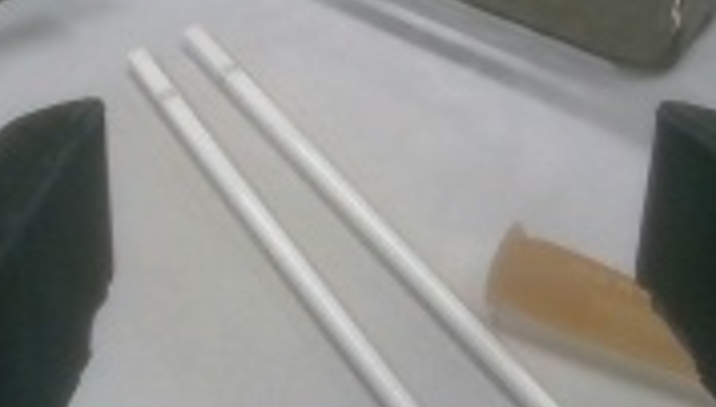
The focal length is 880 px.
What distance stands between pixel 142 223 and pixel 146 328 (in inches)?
1.41

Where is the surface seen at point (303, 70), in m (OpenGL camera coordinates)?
(-0.018, 0.044, -0.287)

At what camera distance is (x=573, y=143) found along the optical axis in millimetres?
254

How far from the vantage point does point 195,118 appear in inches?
10.91

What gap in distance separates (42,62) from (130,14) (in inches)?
1.49

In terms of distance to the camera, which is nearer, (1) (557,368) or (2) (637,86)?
(1) (557,368)

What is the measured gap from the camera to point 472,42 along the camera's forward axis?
28.6 centimetres

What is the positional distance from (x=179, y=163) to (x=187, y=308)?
0.053 meters

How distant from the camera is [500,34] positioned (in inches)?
11.29

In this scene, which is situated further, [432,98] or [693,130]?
[432,98]

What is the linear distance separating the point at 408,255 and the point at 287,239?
0.034 m

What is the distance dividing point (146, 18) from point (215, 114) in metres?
0.064

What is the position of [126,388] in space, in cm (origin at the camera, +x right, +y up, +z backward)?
(-5.7, -4.5, -21.9)

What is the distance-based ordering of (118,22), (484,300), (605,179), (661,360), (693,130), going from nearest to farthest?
(693,130), (661,360), (484,300), (605,179), (118,22)

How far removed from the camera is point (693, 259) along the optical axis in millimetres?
94

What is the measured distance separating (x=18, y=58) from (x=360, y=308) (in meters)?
0.170

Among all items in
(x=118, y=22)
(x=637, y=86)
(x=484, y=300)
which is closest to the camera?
(x=484, y=300)

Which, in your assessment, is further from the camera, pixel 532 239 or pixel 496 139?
pixel 496 139

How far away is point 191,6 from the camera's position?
12.54 inches

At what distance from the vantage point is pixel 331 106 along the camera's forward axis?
274 mm

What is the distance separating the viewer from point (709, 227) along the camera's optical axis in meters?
0.090

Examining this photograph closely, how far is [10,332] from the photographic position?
0.230ft

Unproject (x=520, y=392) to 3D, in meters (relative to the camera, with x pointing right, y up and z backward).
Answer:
(0.036, -0.042, -0.207)
